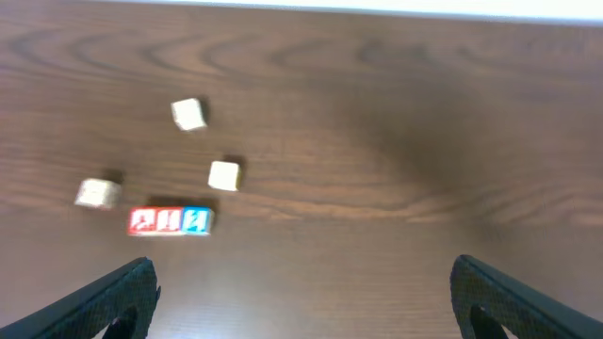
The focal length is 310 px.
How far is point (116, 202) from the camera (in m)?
0.397
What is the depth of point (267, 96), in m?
0.453
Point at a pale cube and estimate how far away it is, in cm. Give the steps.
Location: (99, 191)
Endpoints: (95, 207), (100, 179)
Apparent span = √((100 - 95)² + (207 - 179)²) = 28 px
True span ≈ 3.4 cm
Distance = focal length · true span / apparent span = 310 · 3.4 / 28 = 37.6 cm
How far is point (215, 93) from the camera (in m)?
0.451
